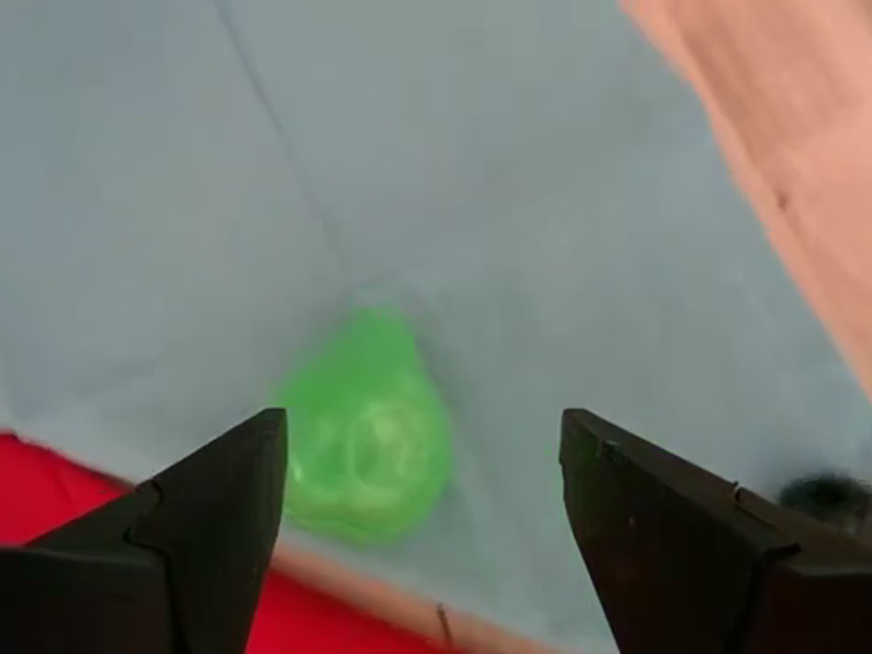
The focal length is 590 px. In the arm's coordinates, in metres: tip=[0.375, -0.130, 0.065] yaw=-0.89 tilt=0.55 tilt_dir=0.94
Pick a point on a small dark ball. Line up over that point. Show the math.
Small dark ball: pixel (836, 509)
Spot straight below the gripper: (435, 437)
Error right in the image ≈ 0.099 m
Error up in the image ≈ -0.019 m
Image right, in the arm's axes = (cos(yaw), sin(yaw)) = (cos(-0.89), sin(-0.89)) = (0.629, -0.777)
Image up, in the arm's axes = (-sin(yaw), cos(yaw)) = (0.777, 0.629)
Move = error right × image right + error up × image up = 0.099 × (0.629, -0.777) + (-0.019) × (0.777, 0.629) = (0.048, -0.089) m
New position = tip + move = (0.375, -0.130) + (0.048, -0.089) = (0.423, -0.219) m
Distance to move = √(0.048² + (-0.089)²) = 0.101 m
Lined up before moving (within 0.02 m)? 0.101 ≥ 0.02, so no
